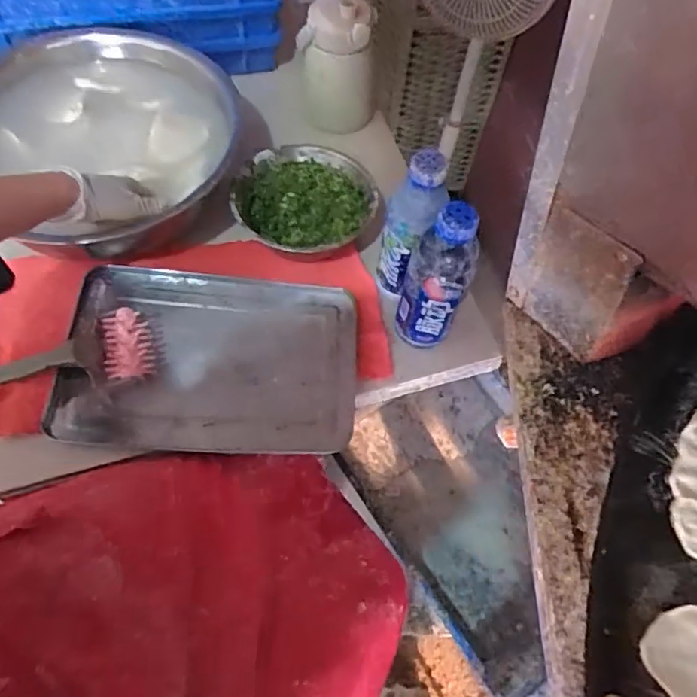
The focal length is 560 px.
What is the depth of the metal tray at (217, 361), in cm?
67.8
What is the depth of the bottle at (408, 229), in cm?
65.4
